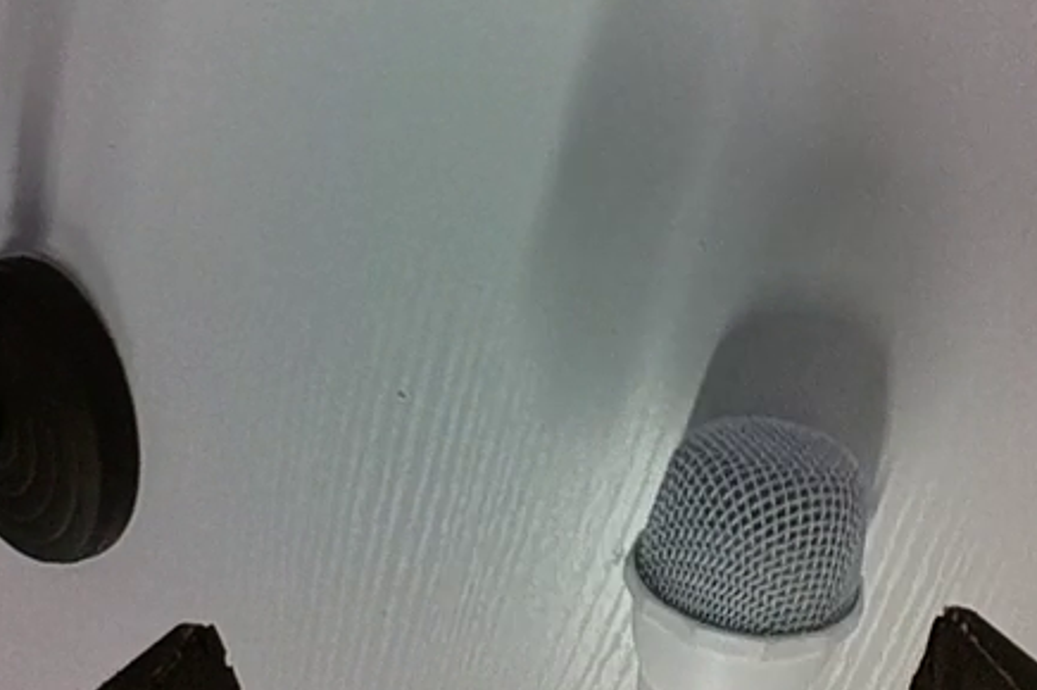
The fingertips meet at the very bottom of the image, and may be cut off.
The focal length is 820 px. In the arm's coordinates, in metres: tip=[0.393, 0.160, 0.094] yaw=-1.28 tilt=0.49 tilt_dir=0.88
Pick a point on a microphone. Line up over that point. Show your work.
Microphone: pixel (743, 569)
Spot straight below the gripper: (687, 460)
Error right in the picture ~ 0.018 m
Error up in the picture ~ -0.004 m
Picture right, in the arm's axes = (cos(yaw), sin(yaw)) = (cos(-1.28), sin(-1.28)) = (0.287, -0.958)
Picture up, in the arm's axes = (-sin(yaw), cos(yaw)) = (0.958, 0.287)
Move = error right * picture right + error up * picture up = 0.018 * (0.287, -0.958) + (-0.004) * (0.958, 0.287) = (0.001, -0.018) m
Target = tip + move = (0.393, 0.160) + (0.001, -0.018) = (0.394, 0.142) m
Distance to move = sqrt(0.001**2 + (-0.018)**2) = 0.018 m
Already lined up (within 0.02 m)? 0.018 < 0.02, so yes
